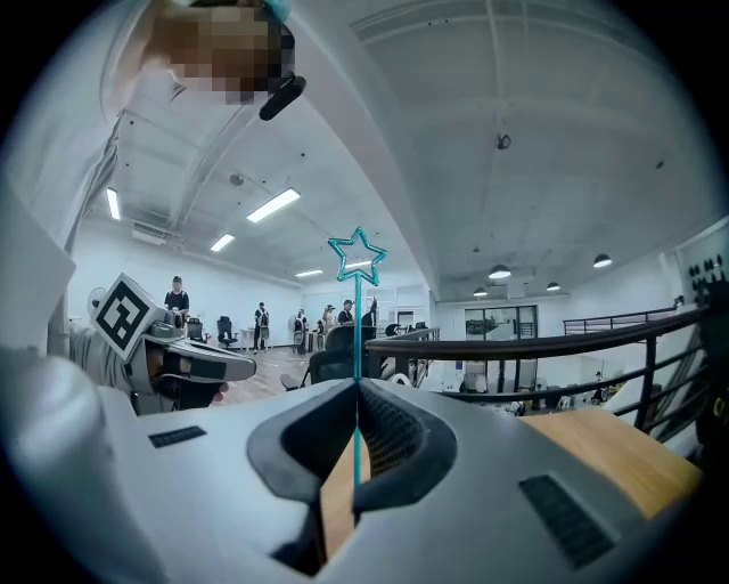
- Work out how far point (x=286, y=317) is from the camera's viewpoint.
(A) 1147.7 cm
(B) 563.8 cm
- B
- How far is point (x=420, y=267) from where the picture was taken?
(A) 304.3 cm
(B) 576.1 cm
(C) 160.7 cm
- A
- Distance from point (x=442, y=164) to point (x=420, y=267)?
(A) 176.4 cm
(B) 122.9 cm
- A
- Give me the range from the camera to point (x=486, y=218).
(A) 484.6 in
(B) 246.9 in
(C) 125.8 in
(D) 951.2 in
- C
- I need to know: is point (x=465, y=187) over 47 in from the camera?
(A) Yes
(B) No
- A
